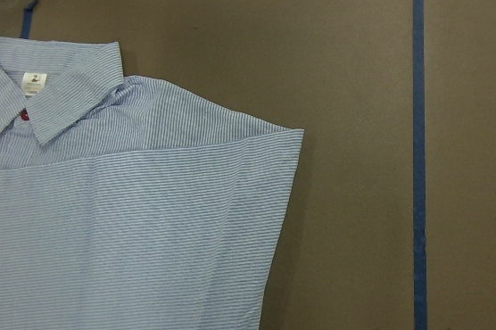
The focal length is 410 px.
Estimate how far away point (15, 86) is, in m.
0.414
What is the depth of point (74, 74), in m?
0.401
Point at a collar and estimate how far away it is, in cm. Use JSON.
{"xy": [88, 70], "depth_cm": 39.7}
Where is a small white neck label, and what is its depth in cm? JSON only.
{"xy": [33, 80], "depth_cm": 41.7}
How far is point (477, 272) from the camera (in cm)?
32.7
